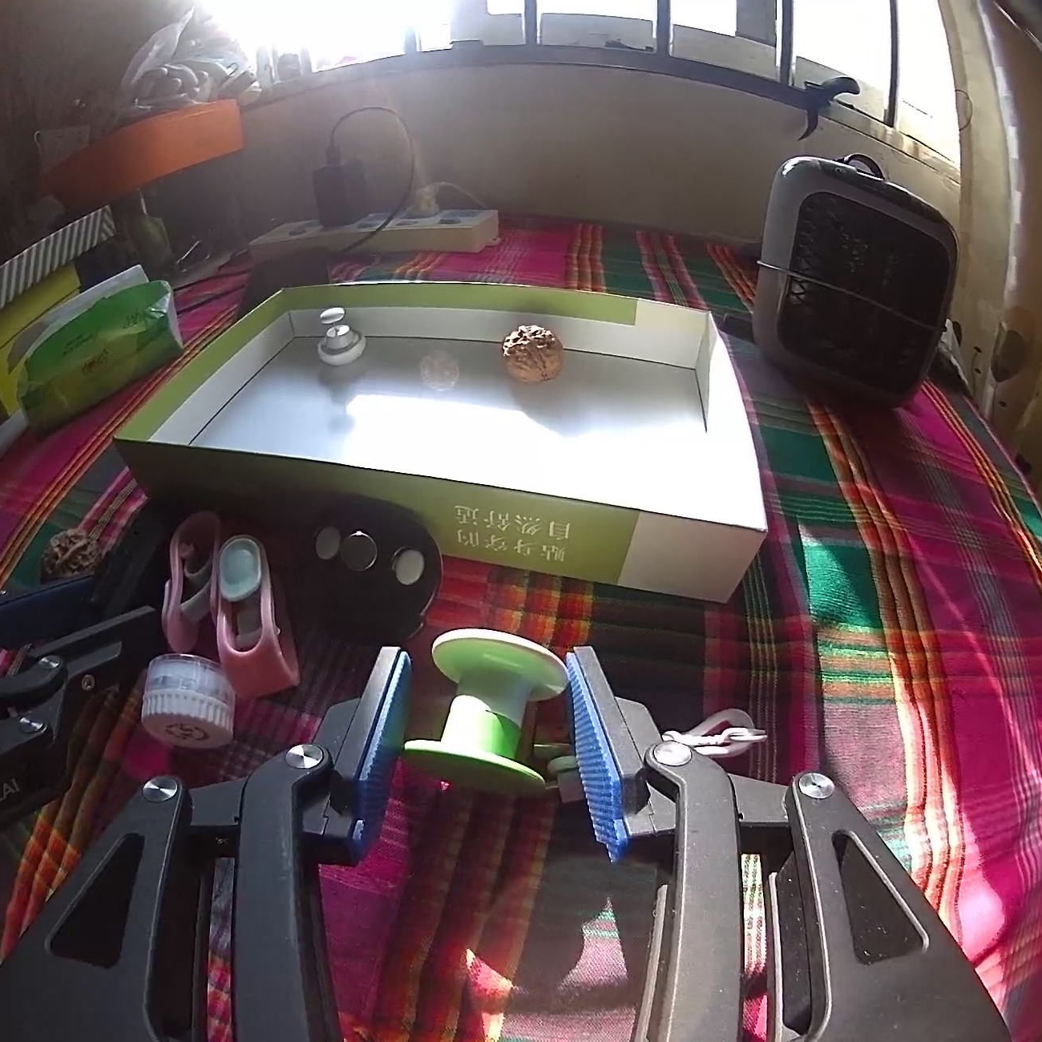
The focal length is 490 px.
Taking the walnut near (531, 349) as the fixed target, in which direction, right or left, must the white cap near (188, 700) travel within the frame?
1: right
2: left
1
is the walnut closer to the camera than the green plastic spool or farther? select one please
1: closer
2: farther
2
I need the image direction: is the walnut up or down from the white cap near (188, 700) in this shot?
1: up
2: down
1
